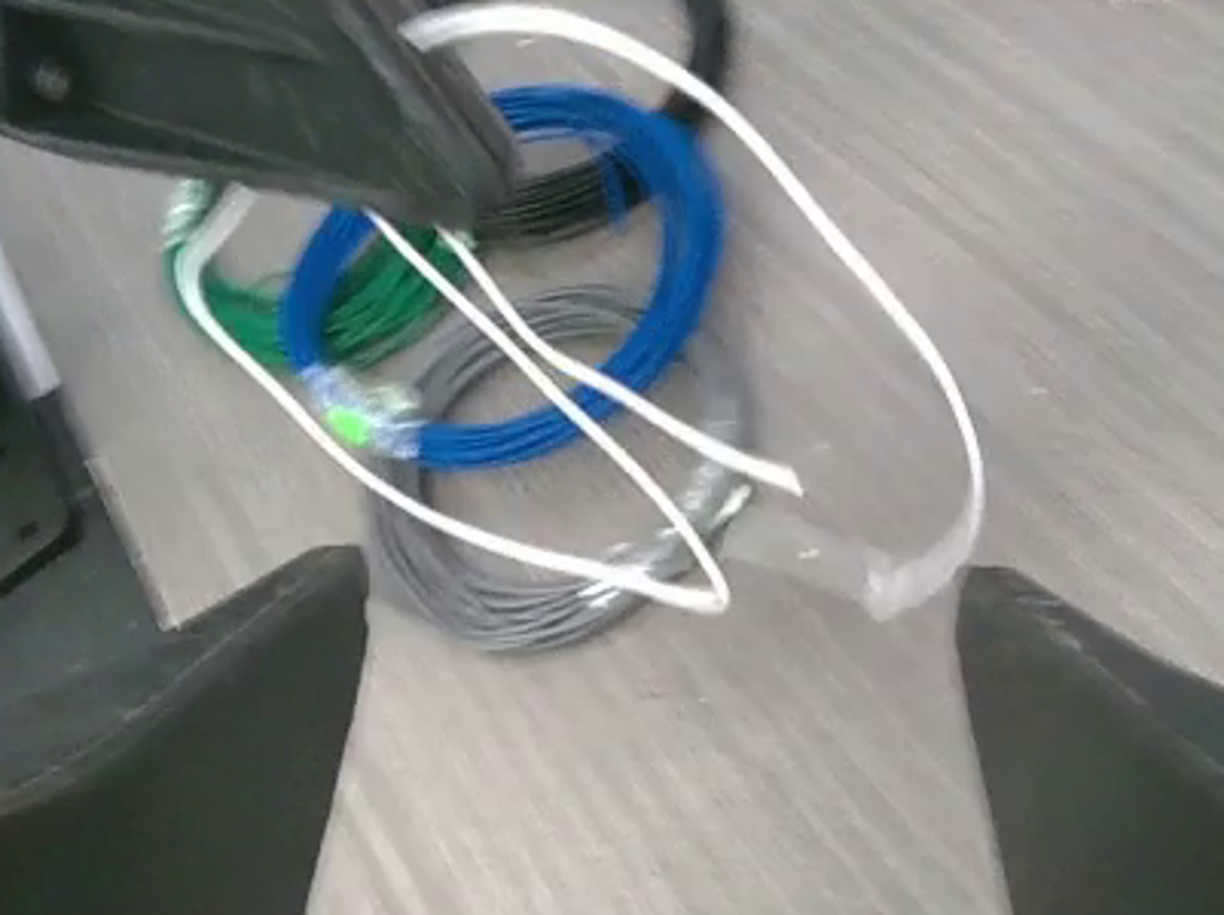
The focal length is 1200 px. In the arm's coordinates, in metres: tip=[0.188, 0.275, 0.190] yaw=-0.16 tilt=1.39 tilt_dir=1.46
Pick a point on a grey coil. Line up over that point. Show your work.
Grey coil: at (453, 587)
Spot straight below the gripper: (867, 845)
Offset right in the image ~ -0.115 m
Offset up in the image ~ 0.078 m
Image right, in the arm's axes = (cos(yaw), sin(yaw)) = (cos(-0.16), sin(-0.16)) = (0.987, -0.159)
Image up, in the arm's axes = (-sin(yaw), cos(yaw)) = (0.159, 0.987)
Move = offset right * image right + offset up * image up = -0.115 * (0.987, -0.159) + 0.078 * (0.159, 0.987) = (-0.101, 0.095) m
New position = tip + move = (0.188, 0.275) + (-0.101, 0.095) = (0.087, 0.370) m
Distance to move = sqrt((-0.101)**2 + 0.095**2) = 0.139 m
Already lined up (within 0.02 m)? 0.139 >= 0.02, so no
